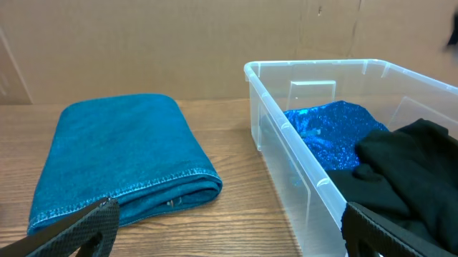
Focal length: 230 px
- the denim at (127, 156) offset from fingertips along pointing direction (meters): 0.19
- sideways offset of the denim at (127, 156) from fingertips (meters): left: 0.14
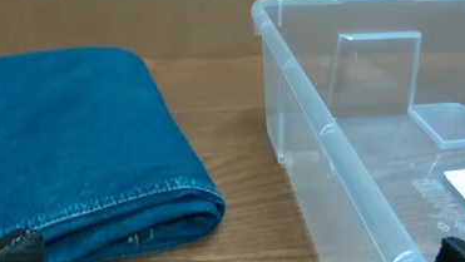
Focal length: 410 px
- the denim offset from fingertips along pointing direction (meters): 0.19
- sideways offset of the denim from fingertips (meters): left: 0.14
